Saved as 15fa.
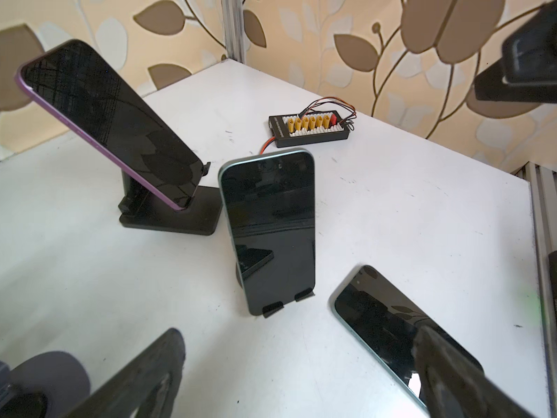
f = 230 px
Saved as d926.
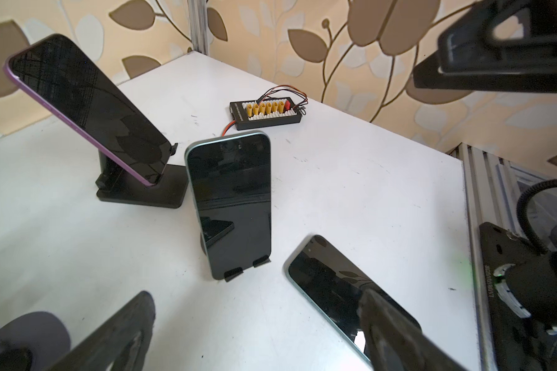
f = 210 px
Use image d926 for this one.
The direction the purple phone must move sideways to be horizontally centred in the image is right.
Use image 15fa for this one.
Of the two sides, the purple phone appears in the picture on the left.
